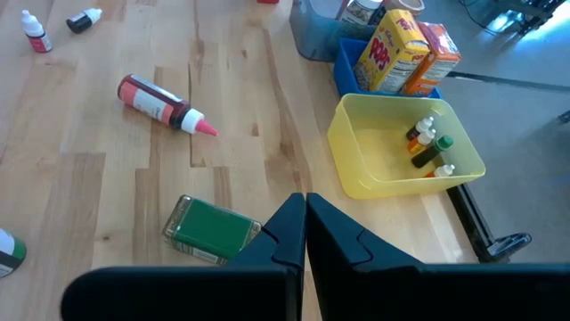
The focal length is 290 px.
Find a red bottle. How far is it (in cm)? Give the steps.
Location: (165, 102)
Edge pixels: (119, 84), (217, 133)
Span in the image = sqrt((217 - 119)^2 + (133 - 84)^2) = 110 px
True span ≈ 12.0 cm
Distance = focal length * true span / span in the image = 290 * 12.0 / 110 = 31.6 cm
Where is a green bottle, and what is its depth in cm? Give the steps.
Location: (212, 231)
Edge pixels: (201, 257), (220, 206)
Span in the image = sqrt((220 - 201)^2 + (257 - 206)^2) = 54 px
True span ≈ 4.8 cm
Distance = focal length * true span / span in the image = 290 * 4.8 / 54 = 25.8 cm
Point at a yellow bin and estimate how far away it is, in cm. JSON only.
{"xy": [405, 147], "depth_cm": 44.6}
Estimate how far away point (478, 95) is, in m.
1.837
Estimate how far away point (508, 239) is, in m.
0.376
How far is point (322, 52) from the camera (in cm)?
47.2
